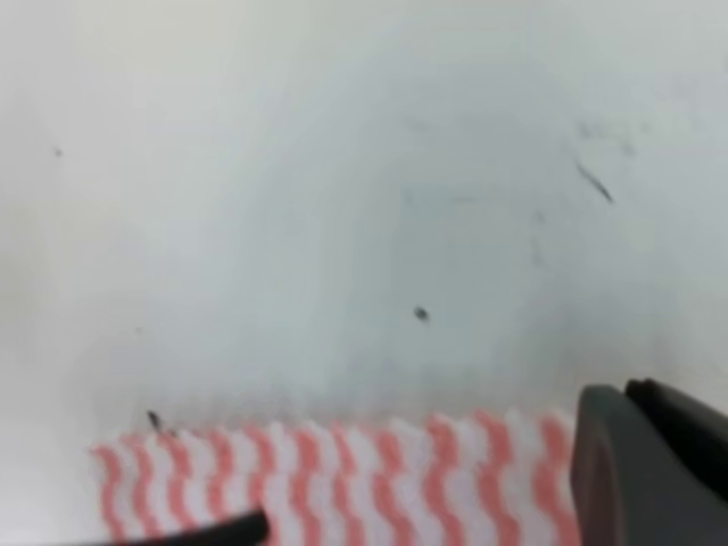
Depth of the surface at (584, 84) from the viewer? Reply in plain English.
The range from the camera to the surface at (584, 84) is 19.4 centimetres.
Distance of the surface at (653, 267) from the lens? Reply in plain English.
The camera's distance to the surface at (653, 267) comes out to 17.9 centimetres.
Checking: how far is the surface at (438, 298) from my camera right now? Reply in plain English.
The surface at (438, 298) sits 20.1 centimetres from the camera.
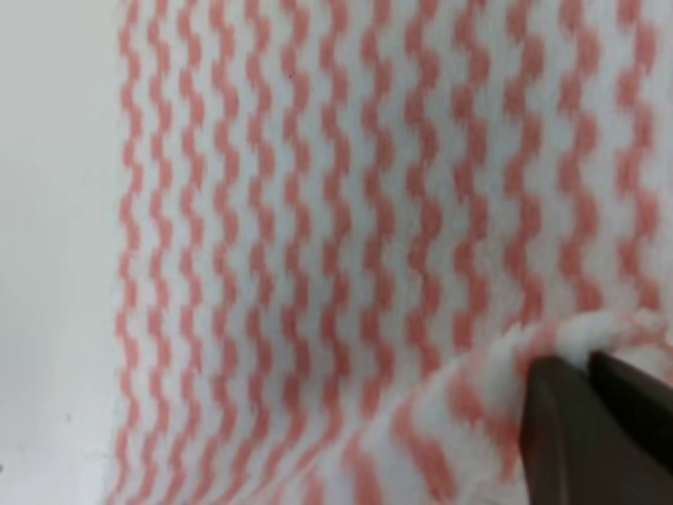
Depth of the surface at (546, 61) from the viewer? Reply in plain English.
The range from the camera to the surface at (546, 61) is 15.9 centimetres.
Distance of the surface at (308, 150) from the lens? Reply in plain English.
The camera's distance to the surface at (308, 150) comes out to 20.6 centimetres.
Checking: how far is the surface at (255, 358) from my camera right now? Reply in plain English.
The surface at (255, 358) sits 21.1 centimetres from the camera.
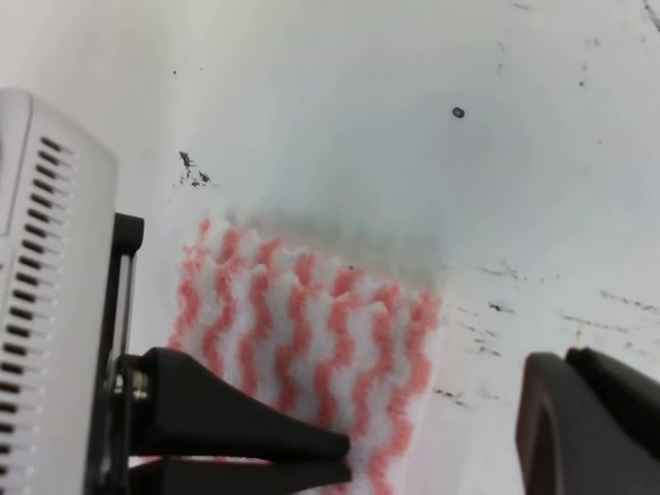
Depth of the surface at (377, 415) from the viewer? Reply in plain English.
The range from the camera to the surface at (377, 415) is 19.3 centimetres.
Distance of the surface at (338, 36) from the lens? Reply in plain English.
The camera's distance to the surface at (338, 36) comes out to 21.3 centimetres.
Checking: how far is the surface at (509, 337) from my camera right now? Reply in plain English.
The surface at (509, 337) sits 20.1 centimetres from the camera.
